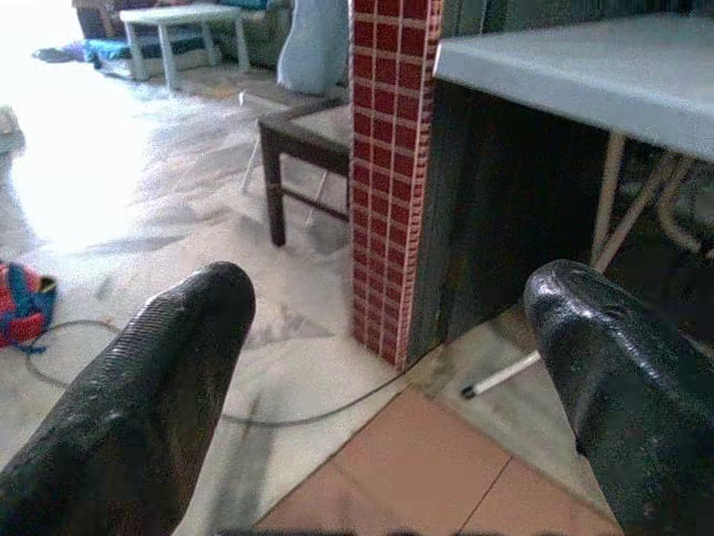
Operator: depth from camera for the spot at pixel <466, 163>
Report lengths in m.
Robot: 0.836 m
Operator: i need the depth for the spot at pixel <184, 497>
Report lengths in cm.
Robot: 7.2 cm
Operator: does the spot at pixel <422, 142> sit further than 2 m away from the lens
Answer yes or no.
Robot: no
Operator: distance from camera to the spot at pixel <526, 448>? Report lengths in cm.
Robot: 90.8 cm
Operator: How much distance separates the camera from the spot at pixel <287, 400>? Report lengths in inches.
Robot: 38.4 in
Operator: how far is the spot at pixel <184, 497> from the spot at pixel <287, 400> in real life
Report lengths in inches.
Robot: 37.3 in
